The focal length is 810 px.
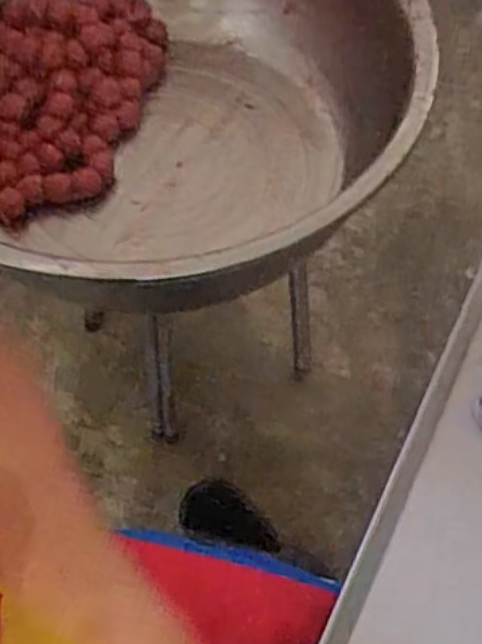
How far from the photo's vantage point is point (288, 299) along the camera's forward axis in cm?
142.4

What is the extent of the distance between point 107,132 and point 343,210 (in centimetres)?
41.8

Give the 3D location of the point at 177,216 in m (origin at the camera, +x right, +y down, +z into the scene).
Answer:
(-0.079, -0.128, 1.052)

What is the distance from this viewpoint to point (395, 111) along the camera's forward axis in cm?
109.2

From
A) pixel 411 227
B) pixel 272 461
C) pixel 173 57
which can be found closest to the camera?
pixel 173 57

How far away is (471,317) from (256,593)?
0.26m

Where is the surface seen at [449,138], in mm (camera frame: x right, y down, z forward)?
(407, -353, 1642)

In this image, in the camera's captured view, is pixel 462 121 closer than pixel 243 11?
No

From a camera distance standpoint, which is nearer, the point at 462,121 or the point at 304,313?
the point at 304,313

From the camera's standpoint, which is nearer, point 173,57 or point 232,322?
point 173,57

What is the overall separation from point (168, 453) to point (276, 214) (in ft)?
1.83

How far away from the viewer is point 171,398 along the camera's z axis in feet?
4.71

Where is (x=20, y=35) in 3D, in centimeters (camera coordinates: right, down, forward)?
(-26.9, -34.4, 107.2)

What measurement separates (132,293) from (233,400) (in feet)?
1.71

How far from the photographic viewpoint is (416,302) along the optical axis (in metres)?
1.52

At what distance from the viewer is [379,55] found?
3.473 feet

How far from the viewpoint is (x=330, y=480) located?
1.38 m

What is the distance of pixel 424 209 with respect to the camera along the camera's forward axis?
1586mm

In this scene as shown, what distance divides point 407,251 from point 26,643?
1262 millimetres

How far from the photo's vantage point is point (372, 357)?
1455 mm

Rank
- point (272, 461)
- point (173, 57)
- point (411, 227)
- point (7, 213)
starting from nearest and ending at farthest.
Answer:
point (7, 213)
point (173, 57)
point (272, 461)
point (411, 227)

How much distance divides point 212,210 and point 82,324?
478 millimetres

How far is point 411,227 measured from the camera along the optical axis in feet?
5.20
